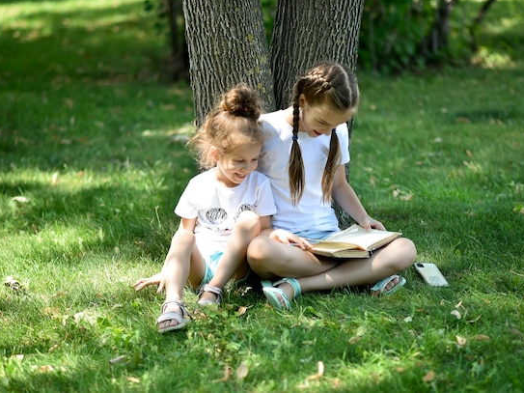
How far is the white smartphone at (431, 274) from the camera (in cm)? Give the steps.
Edge pixels: (414, 264), (448, 285)
Actual size parallel to the image plane ≈ 21.3 cm
Size in pixels = √((448 − 414)² + (285 − 264)²) = 40 px
Focal length ≈ 750 px
Distance = focal length × actual size / size in pixels = 750 × 21.3 / 40 = 399.4 cm
